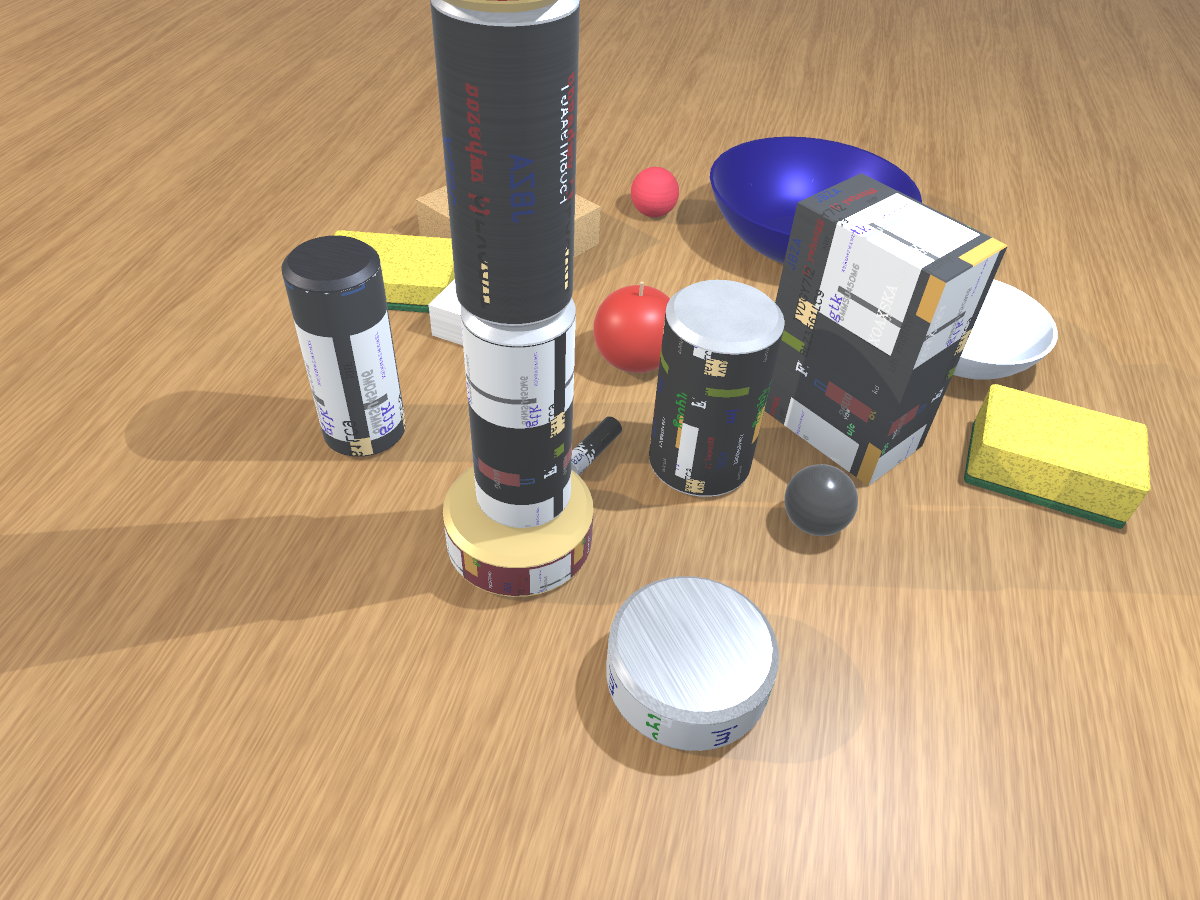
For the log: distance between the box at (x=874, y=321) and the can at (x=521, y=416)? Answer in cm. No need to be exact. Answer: 22
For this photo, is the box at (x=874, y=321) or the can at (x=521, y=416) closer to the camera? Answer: can
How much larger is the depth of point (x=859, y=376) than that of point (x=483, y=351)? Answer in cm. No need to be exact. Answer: 13
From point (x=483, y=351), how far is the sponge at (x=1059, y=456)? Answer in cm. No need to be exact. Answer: 36
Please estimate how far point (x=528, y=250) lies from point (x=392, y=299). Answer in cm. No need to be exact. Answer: 33
